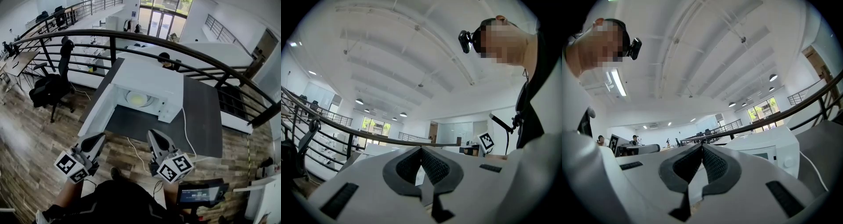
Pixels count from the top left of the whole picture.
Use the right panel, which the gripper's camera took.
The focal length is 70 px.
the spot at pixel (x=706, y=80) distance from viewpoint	13 feet
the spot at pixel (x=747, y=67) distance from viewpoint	11 feet
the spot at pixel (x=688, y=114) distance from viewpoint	14 feet
